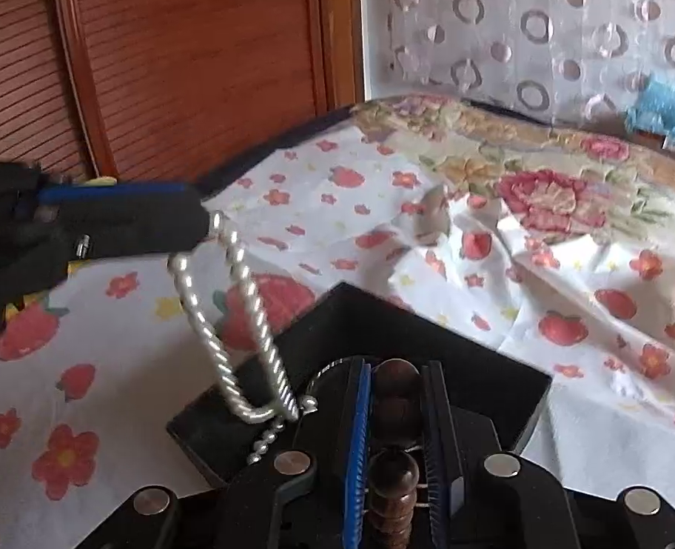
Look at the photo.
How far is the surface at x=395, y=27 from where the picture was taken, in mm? Approx. 1953mm.
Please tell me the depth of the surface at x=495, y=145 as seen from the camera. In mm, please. Approx. 1121mm.
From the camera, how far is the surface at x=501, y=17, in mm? Approx. 1627mm.
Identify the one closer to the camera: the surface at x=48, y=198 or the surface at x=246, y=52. The surface at x=48, y=198.
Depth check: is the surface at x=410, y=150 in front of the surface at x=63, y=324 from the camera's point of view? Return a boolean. False
